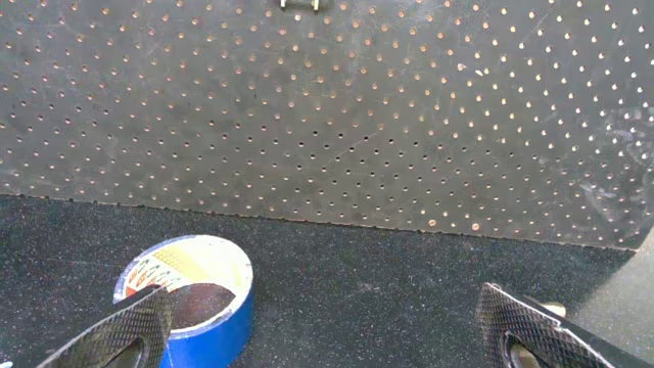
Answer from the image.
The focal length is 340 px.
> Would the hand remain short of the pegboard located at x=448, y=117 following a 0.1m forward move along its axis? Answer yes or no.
Yes
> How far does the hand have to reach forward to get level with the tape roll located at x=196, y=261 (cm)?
13.8cm
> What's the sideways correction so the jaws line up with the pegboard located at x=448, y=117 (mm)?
Right 116mm
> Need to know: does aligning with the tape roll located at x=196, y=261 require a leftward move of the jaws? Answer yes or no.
Yes
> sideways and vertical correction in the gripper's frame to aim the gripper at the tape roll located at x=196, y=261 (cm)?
Left 10.9cm, then down 11.0cm
